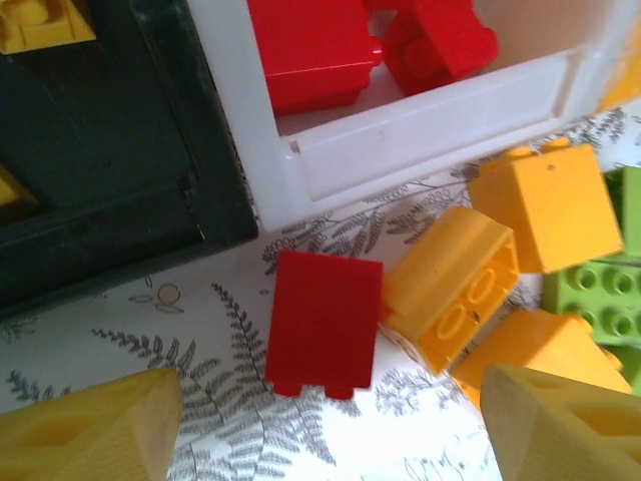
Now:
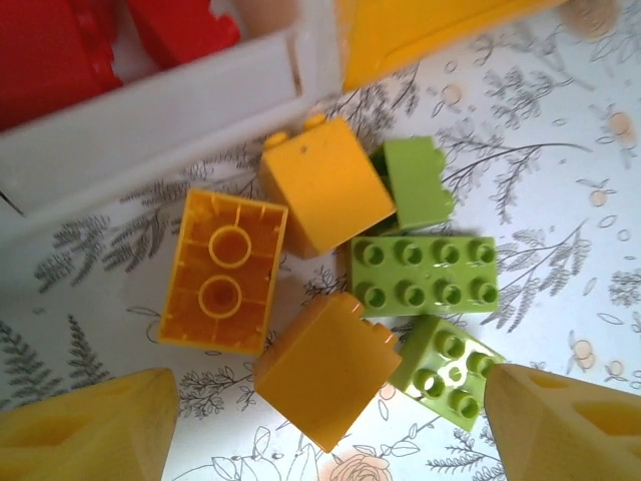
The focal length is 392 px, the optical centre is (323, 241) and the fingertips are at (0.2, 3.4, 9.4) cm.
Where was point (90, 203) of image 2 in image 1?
[354, 199]
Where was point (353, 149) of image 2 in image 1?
[595, 174]
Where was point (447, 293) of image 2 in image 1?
out of view
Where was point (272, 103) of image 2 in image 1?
[530, 120]
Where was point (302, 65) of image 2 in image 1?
[576, 85]
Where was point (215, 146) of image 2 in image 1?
[471, 156]
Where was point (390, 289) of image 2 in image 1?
[596, 313]
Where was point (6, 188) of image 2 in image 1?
[311, 174]
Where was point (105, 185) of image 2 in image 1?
[377, 182]
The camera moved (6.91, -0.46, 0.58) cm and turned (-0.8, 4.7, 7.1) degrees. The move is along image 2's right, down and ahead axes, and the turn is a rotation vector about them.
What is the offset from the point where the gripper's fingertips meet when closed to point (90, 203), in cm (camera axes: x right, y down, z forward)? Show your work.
In image 1: (354, 199)
Lens distortion: small
With the camera's turn undone = (354, 199) rotated by (0.8, -4.7, -7.1) degrees = (316, 192)
Disparity in x = 316 - 90 = 226 px
Pixels from centre = 316 - 323 = -7 px
Depth = (focal length * move right - pixels from centre * move ahead) / disparity = (392 * 6.91 - (-7) * 0.58) / 226 = (2708.72 - (-4.06)) / 226 = 2712.78 / 226 = 12.0 cm
Right of the camera = (x - centre x) * depth / focal length = (90 - 323) * 12.0 / 392 = -7.1 cm
Down from the camera = (y - centre y) * depth / focal length = (203 - 241) * 12.0 / 392 = -1.2 cm
From the fingertips = (right, down, depth) - fingertips = (-7.1, -1.2, 12.0) - (0.2, 3.4, 9.4) = (-7.3, -4.6, 2.6) cm
Between the fingers? no
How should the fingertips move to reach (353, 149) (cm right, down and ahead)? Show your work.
In image 1: (595, 174)
Lens distortion: small
With the camera's turn undone = (595, 174) rotated by (0.8, -4.7, -7.1) degrees = (541, 142)
Disparity in x = 541 - 353 = 188 px
Pixels from centre = 541 - 323 = 218 px
Depth = (focal length * move right - pixels from centre * move ahead) / disparity = (392 * 6.91 - 218 * 0.58) / 188 = (2708.72 - 126.44) / 188 = 2582.28 / 188 = 13.7 cm
Right of the camera = (x - centre x) * depth / focal length = (353 - 323) * 13.7 / 392 = 1.0 cm
Down from the camera = (y - centre y) * depth / focal length = (149 - 241) * 13.7 / 392 = -3.2 cm
From the fingertips = (right, down, depth) - fingertips = (1.0, -3.2, 13.7) - (0.2, 3.4, 9.4) = (0.8, -6.6, 4.3) cm
Between the fingers? no
